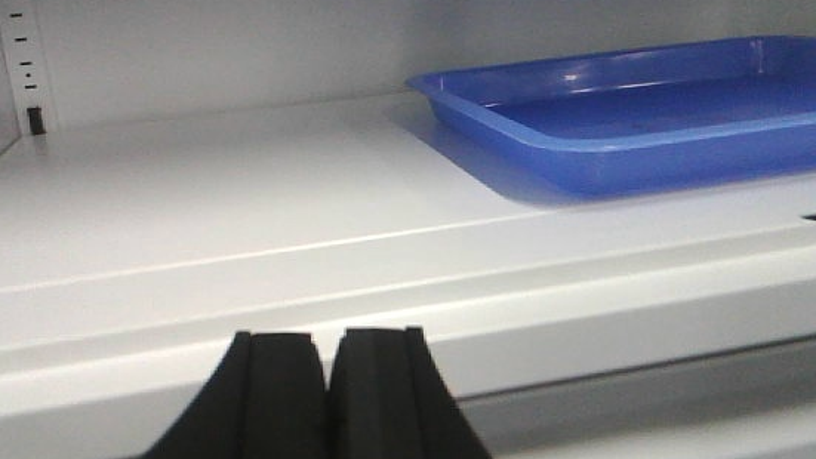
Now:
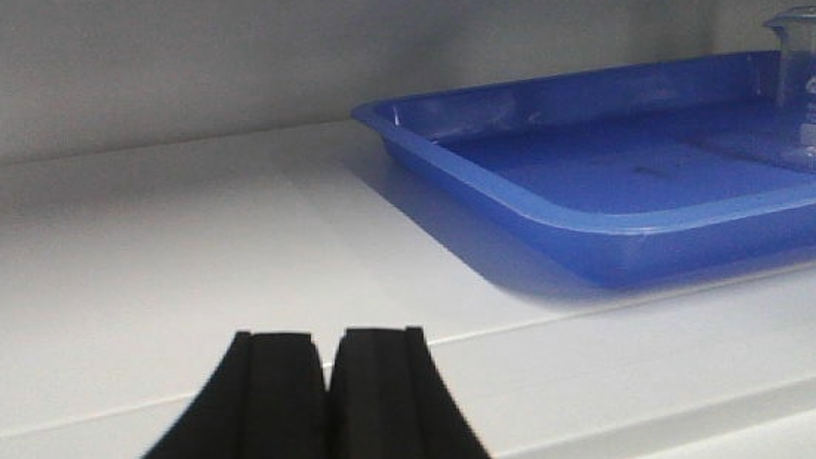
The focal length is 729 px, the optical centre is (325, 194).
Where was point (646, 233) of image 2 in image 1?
[607, 152]
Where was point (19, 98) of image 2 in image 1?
[139, 71]
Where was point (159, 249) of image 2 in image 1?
[257, 177]
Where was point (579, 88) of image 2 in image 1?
[602, 64]
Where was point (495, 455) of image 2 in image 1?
[485, 279]
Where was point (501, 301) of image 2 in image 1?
[506, 204]
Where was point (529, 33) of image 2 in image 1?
[567, 19]
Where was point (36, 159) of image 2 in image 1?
[150, 120]
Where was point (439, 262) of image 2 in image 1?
[465, 184]
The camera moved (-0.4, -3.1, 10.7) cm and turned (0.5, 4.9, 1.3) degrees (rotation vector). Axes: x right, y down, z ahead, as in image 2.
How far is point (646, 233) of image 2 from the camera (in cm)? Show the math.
In image 1: (607, 152)
Lens distortion: small
Corrected for the turn = (607, 152) rotated by (-0.5, -4.9, -1.3) degrees = (536, 154)
Disparity in x = 536 - 646 = -110 px
Pixels from centre = 536 - 325 = 211 px
Depth = (focal length * move right - pixels from centre * move ahead) / disparity = (729 * (-0.4) - 211 * 10.7) / (-110) = (-291.6 - 2257.7) / (-110) = -2549.3 / (-110) = 23.2 cm
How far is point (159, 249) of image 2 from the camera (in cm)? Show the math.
In image 1: (257, 177)
Lens distortion: small
Corrected for the turn = (257, 177) rotated by (-0.5, -4.9, -1.3) degrees = (193, 185)
Disparity in y = 185 - 249 = -64 px
Pixels from centre = 185 - 194 = -9 px
Depth = (focal length * move down - pixels from centre * move ahead) / disparity = (729 * (-3.1) - (-9) * 10.7) / (-64) = (-2259.9 - (-96.3)) / (-64) = -2163.6 / (-64) = 33.8 cm
